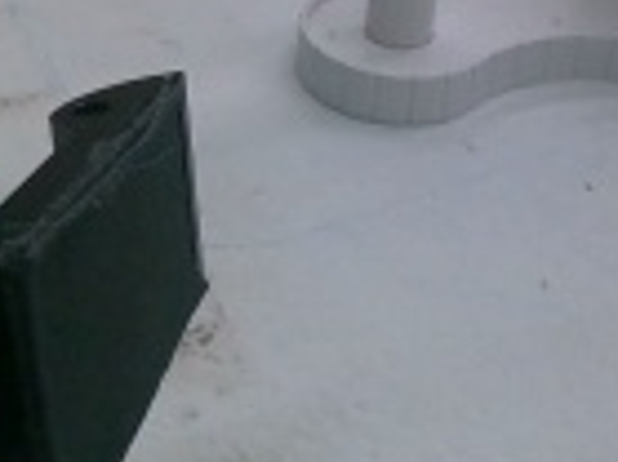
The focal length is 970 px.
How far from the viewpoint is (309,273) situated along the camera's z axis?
0.741ft

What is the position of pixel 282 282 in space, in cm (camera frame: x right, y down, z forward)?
(-0.5, 1.1, 22.3)

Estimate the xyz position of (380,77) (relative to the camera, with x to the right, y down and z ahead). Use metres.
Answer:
(0.020, -0.042, 0.264)

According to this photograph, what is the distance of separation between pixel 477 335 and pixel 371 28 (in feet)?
0.346

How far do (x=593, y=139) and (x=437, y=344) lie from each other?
0.300 feet

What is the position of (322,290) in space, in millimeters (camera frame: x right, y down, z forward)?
(4, 13, 221)

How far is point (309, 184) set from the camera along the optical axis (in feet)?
0.817

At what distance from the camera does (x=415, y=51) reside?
0.896 ft

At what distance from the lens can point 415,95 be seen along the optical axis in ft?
0.870

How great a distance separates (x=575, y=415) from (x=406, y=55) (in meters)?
0.118

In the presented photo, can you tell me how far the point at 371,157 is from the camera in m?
0.258

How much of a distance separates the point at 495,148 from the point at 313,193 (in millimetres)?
54

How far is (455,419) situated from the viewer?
0.196 meters

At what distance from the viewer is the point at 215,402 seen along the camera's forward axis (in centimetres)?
19.9

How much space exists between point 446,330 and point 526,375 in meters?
0.020

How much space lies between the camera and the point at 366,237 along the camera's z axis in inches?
9.24

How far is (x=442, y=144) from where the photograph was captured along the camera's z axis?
0.863 feet
